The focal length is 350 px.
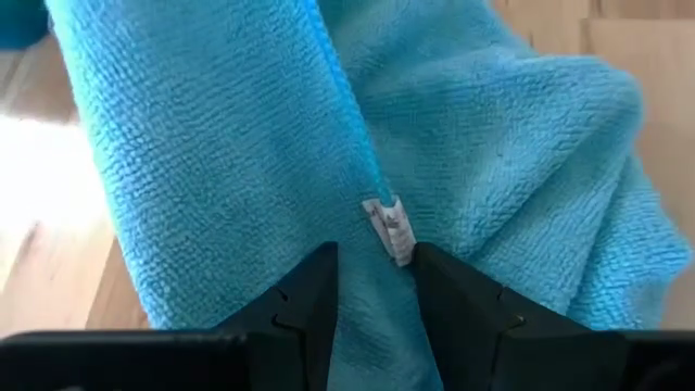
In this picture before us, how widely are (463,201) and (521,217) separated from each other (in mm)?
18

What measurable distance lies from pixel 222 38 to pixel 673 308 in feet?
0.506

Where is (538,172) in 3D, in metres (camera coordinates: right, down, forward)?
(0.056, -0.008, 0.104)

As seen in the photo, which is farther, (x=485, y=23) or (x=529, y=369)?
(x=485, y=23)

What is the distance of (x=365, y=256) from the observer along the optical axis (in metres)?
0.106

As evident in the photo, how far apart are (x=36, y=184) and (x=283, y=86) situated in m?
0.139

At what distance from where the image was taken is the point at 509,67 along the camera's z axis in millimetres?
114

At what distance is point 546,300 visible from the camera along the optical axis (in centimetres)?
9.9

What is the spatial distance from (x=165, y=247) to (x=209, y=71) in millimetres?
48

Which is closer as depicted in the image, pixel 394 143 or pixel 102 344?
pixel 102 344

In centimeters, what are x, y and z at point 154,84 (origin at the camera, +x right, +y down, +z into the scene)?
(-5.0, -2.9, 9.0)

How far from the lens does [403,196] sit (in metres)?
0.114

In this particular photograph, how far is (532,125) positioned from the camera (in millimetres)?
110

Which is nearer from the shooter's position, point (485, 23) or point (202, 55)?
point (202, 55)

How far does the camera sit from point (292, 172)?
10.2cm

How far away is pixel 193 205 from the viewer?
9.2 cm

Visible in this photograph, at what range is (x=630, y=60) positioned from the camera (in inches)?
5.18

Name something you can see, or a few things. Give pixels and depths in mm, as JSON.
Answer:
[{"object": "little white tag", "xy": [389, 227], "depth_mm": 104}]
